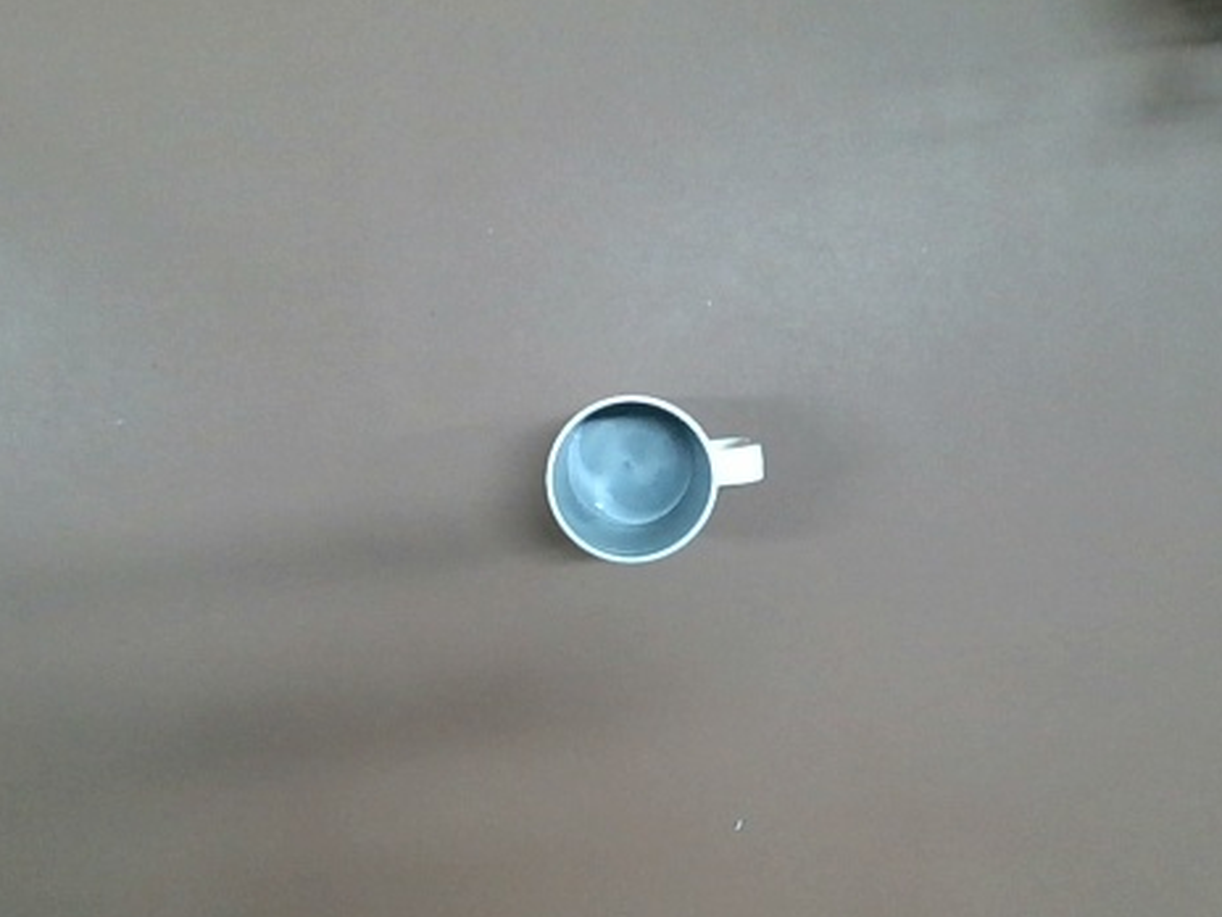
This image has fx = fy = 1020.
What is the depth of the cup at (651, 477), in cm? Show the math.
Physical span: about 9.3 cm
Edge pixels: (590, 405), (698, 531)
Span in the image = sqrt((698 - 590)^2 + (531 - 405)^2) = 166 px
Distance from the camera = focal length * physical span / span in the image = 1020 * 9.3 / 166 = 57.1 cm
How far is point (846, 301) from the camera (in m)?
0.566
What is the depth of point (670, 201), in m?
0.556
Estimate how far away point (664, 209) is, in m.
0.557
